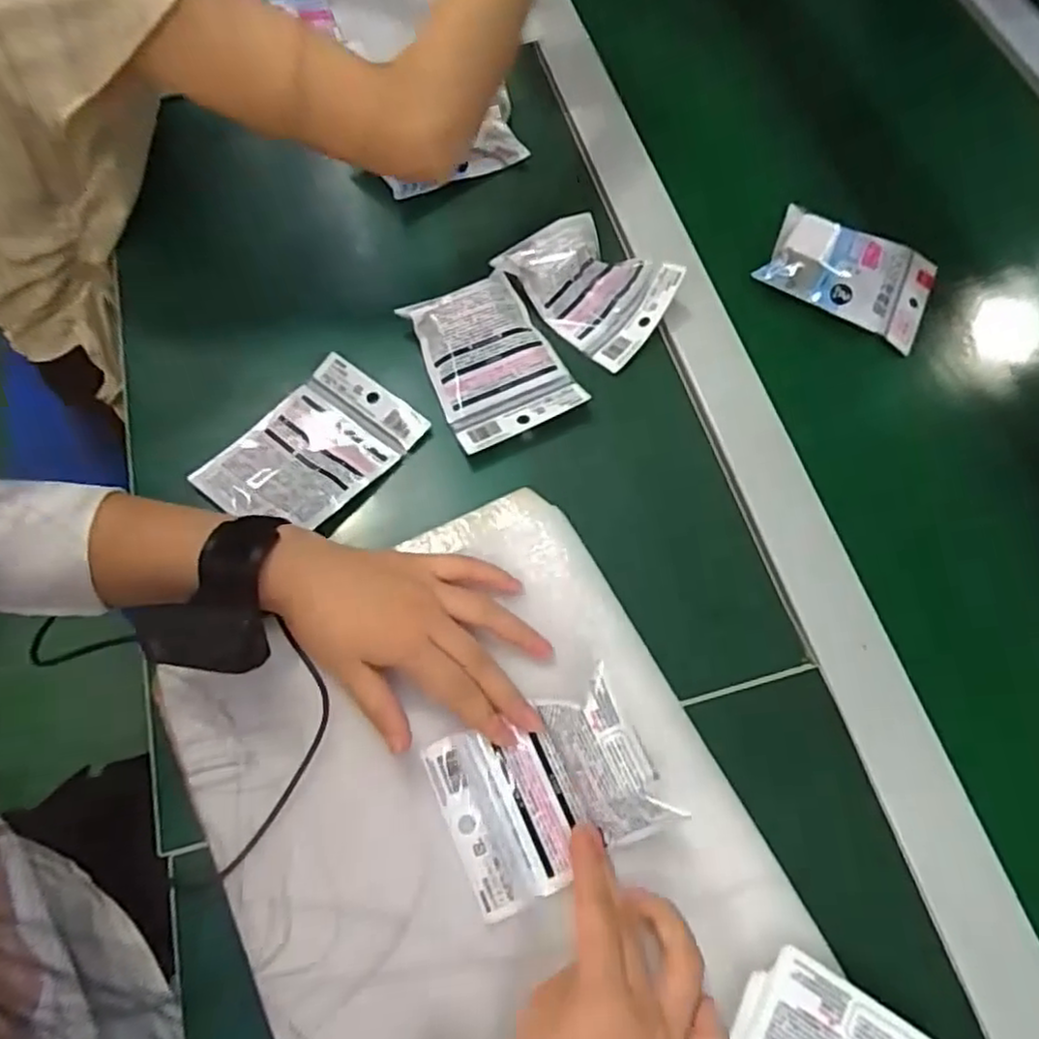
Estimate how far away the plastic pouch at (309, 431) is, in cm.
49.6
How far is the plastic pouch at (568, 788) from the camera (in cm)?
38.7
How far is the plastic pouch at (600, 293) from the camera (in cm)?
54.5
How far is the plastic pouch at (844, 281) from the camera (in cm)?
57.7
